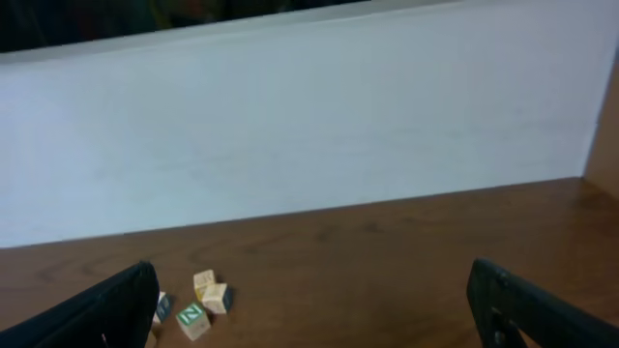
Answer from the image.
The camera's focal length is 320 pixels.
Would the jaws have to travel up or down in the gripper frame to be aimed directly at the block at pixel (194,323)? Down.
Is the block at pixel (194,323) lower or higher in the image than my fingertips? Lower.
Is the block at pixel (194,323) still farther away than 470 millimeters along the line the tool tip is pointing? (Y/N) N.
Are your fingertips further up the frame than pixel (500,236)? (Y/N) N.
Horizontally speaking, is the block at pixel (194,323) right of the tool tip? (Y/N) N.
